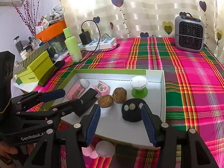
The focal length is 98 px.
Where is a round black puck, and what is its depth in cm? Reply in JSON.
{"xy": [132, 111], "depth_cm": 15.2}
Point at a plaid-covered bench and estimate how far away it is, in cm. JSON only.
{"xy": [199, 86], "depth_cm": 17.2}
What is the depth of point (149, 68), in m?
0.252
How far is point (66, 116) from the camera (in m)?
0.188
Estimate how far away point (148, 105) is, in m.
0.174
